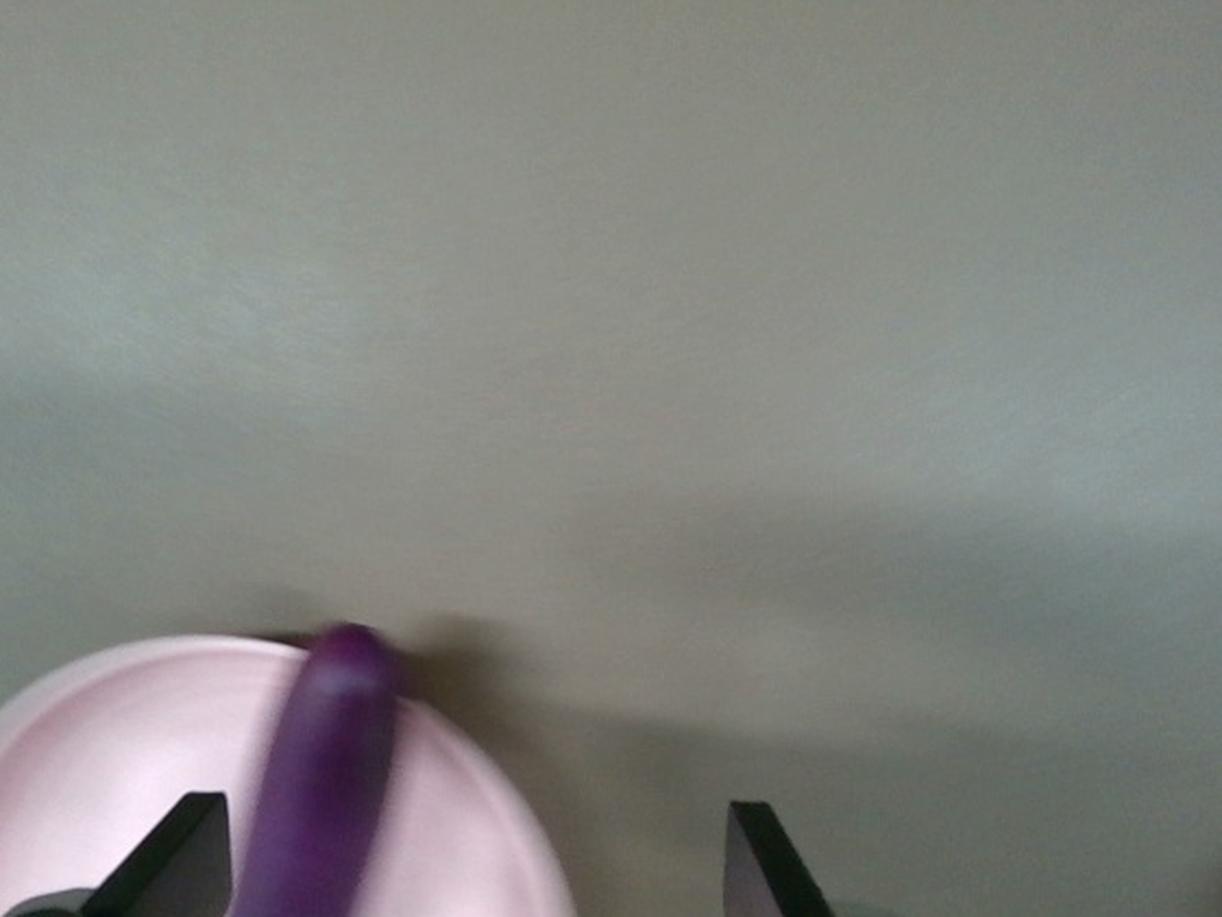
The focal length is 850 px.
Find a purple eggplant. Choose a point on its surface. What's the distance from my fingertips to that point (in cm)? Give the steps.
Where the fingertips would meet: pixel (478, 849), depth ~ 16.4 cm
Purple eggplant: pixel (323, 783), depth ~ 20.6 cm
Forward = object depth - fingertip depth = 20.6 - 16.4 = 4.2 cm
Right of the fingertips ~ -4.1 cm
Down from the fingertips ~ 0.0 cm
Distance = sqrt(forward**2 + right**2 + down**2) = sqrt(4.2**2 + (-4.1)**2 + 0.0**2) = 5.9 cm
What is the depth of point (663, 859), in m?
0.261
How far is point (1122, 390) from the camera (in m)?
0.237
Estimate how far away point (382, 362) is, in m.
0.253
